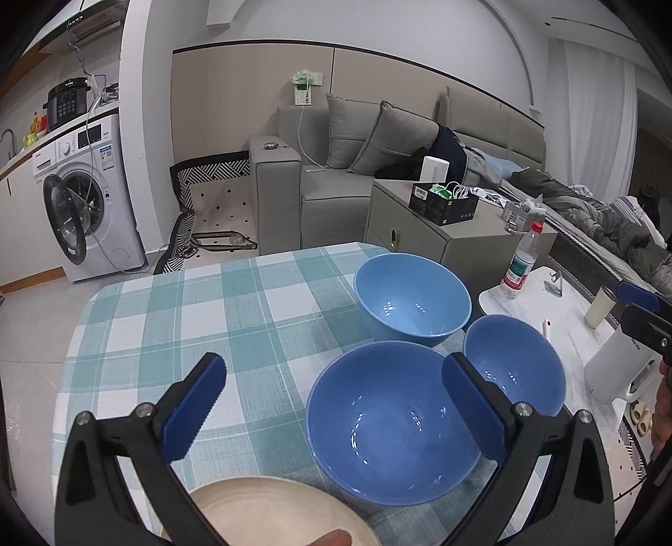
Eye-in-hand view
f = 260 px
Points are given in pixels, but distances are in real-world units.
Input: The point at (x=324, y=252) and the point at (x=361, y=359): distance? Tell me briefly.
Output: Best guess: 12.8 in.
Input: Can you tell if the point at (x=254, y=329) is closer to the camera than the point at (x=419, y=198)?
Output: yes
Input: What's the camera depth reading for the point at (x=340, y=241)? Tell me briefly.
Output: It's about 47.2 in away.
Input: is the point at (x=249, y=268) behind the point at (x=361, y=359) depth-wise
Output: yes
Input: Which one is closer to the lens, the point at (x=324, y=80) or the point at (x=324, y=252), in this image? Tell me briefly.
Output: That would be the point at (x=324, y=252).
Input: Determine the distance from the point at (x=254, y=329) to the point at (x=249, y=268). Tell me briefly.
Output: Around 6.1 in.
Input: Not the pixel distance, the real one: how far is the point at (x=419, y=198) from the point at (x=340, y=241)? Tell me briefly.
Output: Looks like 23.7 in.
